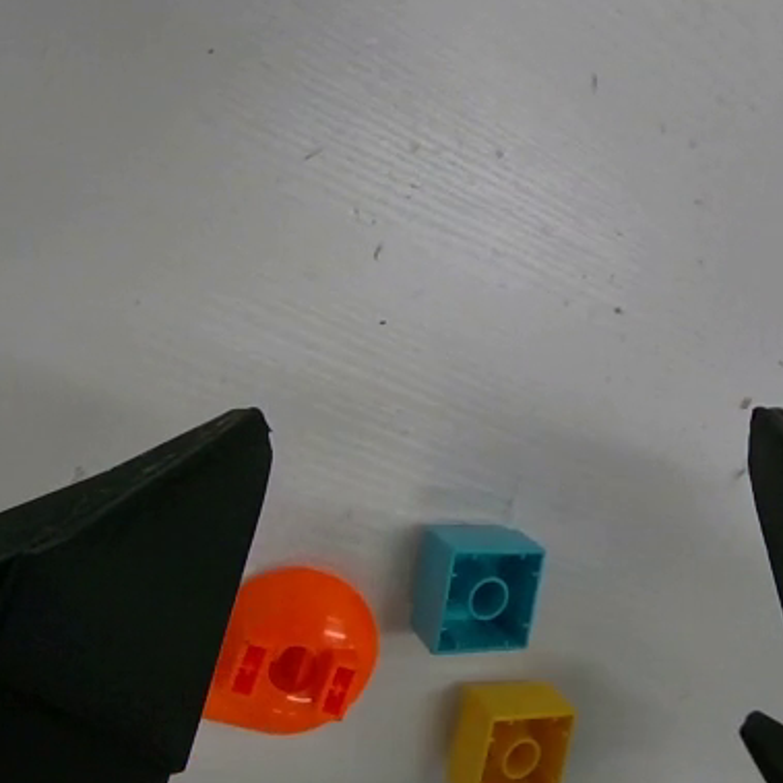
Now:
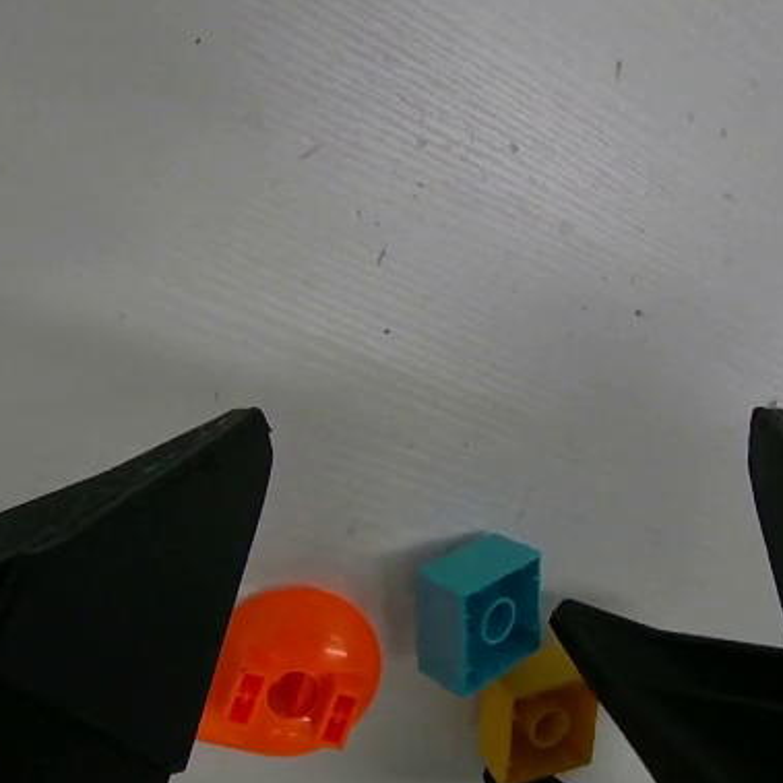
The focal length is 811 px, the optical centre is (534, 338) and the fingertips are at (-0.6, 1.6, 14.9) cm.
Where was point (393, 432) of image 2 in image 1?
[388, 420]
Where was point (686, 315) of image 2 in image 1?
[662, 313]
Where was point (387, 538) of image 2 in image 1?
[382, 521]
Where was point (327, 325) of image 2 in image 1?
[326, 315]
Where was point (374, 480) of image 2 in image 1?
[370, 465]
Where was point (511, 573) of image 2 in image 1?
[502, 554]
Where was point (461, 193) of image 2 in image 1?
[451, 194]
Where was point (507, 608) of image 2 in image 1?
[499, 589]
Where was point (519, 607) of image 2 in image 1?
[513, 596]
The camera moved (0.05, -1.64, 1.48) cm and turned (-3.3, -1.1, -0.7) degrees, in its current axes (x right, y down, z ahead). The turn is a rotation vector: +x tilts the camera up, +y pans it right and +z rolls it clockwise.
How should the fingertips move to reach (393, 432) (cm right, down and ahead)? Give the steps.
Match in image 1: (388, 420)
Lens distortion: small
With the camera's turn undone = (388, 420) rotated by (3.3, 1.1, 0.7) degrees = (404, 371)
Parallax in y = 371 − 432 = -61 px
Pixels from centre = 371 − 338 = 33 px
Depth = (focal length × move down − pixels from centre × move ahead) / parallax = (811 × (-1.64) − 33 × 1.48) / (-61) = (-1330.04 − 48.84) / (-61) = -1378.88 / (-61) = 22.6 cm
Right of the camera = (x − centre x) × depth / focal length = (393 − 534) × 22.6 / 811 = -3.9 cm
Down from the camera = (y − centre y) × depth / focal length = (432 − 338) × 22.6 / 811 = 2.6 cm
Offset = (right, down, depth) − fingertips = (-3.9, 2.6, 22.6) − (-0.6, 1.6, 14.9) = (-3.3, 1.0, 7.7) cm
Between the fingers? no
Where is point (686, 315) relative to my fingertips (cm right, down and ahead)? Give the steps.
Match in image 1: (662, 313)
Lens distortion: small
With the camera's turn undone = (662, 313) rotated by (3.3, 1.1, 0.7) degrees = (679, 268)
Parallax in y = 268 − 315 = -47 px
Pixels from centre = 268 − 338 = -70 px
Depth = (focal length × move down − pixels from centre × move ahead) / parallax = (811 × (-1.64) − (-70) × 1.48) / (-47) = (-1330.04 − (-103.6)) / (-47) = -1226.44 / (-47) = 26.1 cm
Right of the camera = (x − centre x) × depth / focal length = (686 − 534) × 26.1 / 811 = 4.9 cm
Down from the camera = (y − centre y) × depth / focal length = (315 − 338) × 26.1 / 811 = -0.7 cm
Offset = (right, down, depth) − fingertips = (4.9, -0.7, 26.1) − (-0.6, 1.6, 14.9) = (5.5, -2.3, 11.2) cm
Between the fingers? no
